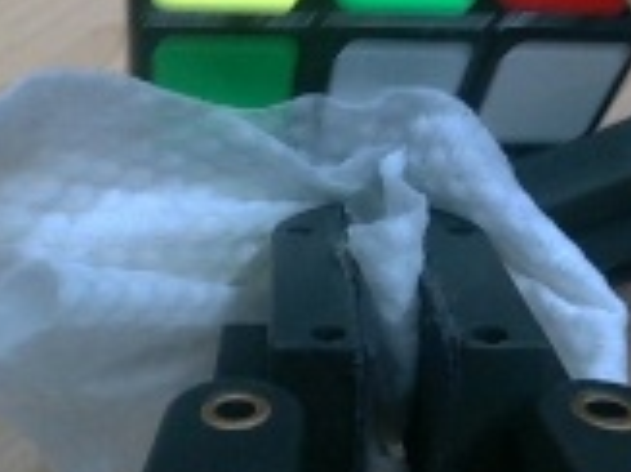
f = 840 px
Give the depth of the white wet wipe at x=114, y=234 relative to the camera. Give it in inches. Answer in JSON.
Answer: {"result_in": 4}
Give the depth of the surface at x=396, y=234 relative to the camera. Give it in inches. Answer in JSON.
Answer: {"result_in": 4}
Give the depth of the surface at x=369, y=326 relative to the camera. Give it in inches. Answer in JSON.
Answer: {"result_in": 4}
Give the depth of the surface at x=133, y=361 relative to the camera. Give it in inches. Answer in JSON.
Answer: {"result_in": 4}
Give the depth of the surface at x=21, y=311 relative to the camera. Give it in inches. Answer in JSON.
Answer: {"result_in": 4}
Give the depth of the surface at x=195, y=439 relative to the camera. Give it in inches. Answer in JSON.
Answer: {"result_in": 3}
